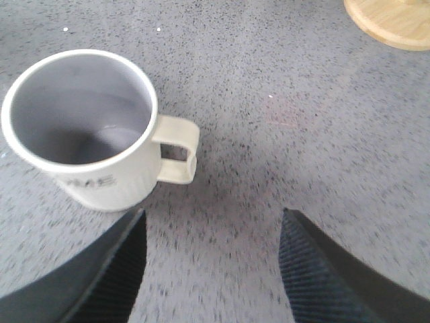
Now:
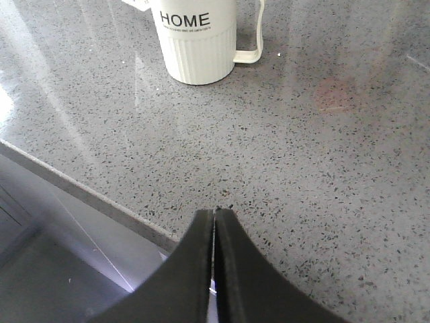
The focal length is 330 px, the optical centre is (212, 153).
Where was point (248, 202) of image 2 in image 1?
out of view
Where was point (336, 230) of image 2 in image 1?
out of view
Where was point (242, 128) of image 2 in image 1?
[160, 294]
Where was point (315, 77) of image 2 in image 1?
[256, 204]
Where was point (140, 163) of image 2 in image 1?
out of view
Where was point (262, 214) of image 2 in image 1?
out of view
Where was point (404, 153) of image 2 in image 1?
out of view
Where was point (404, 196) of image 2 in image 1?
out of view
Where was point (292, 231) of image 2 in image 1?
out of view
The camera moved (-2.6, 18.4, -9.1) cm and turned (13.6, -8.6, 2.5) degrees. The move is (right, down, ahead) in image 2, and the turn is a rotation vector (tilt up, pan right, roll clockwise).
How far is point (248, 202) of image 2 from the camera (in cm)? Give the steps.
Match in image 1: out of view, so can't triangulate
Depth ≈ 25.7 cm
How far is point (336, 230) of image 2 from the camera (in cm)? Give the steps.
Match in image 1: out of view, so can't triangulate
Depth ≈ 23.6 cm
